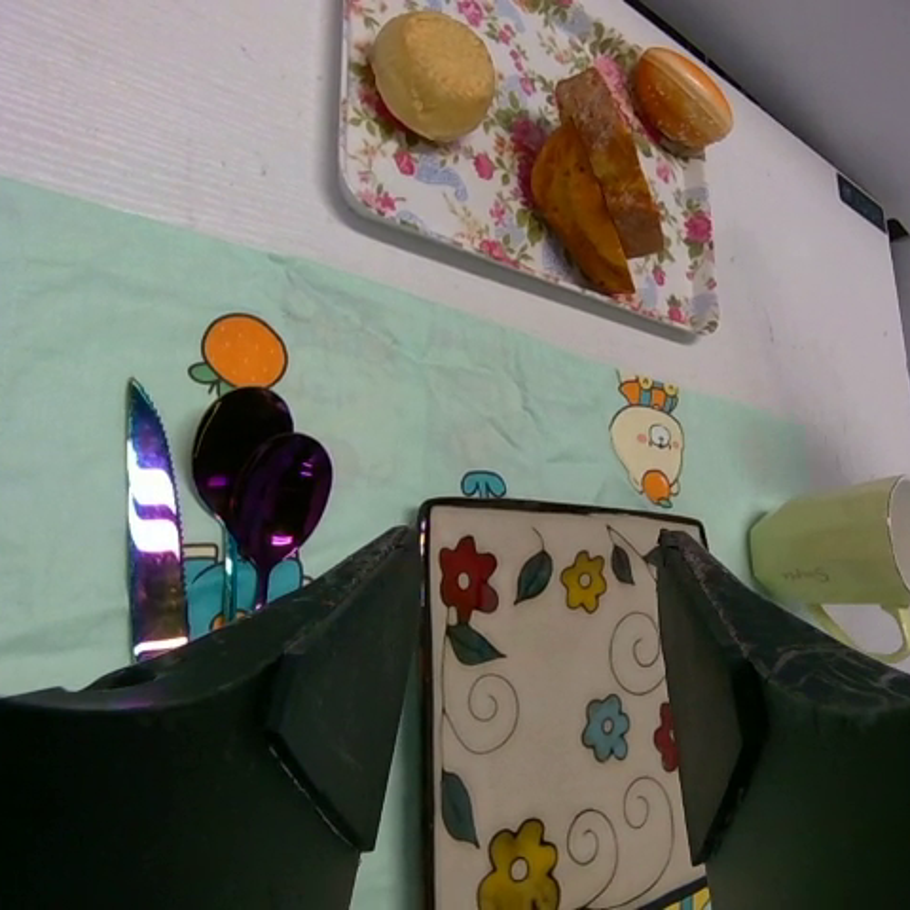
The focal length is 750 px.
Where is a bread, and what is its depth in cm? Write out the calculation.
Position in the image: (588, 105)
Endpoints: (575, 77), (655, 251)
Size in pixels = sqrt((655 - 575)**2 + (251 - 77)**2) = 192 px
Physical size ~ 10.5 cm
Distance from the camera = focal length * physical size / size in pixels = 750 * 10.5 / 192 = 41.0 cm
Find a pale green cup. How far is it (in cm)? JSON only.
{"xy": [850, 545], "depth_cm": 46.9}
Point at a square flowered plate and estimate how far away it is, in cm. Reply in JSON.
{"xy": [554, 806], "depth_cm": 37.1}
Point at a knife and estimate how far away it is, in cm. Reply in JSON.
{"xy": [154, 522], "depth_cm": 28.0}
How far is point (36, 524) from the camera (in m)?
0.256
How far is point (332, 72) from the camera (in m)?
0.371
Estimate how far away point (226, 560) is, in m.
0.295
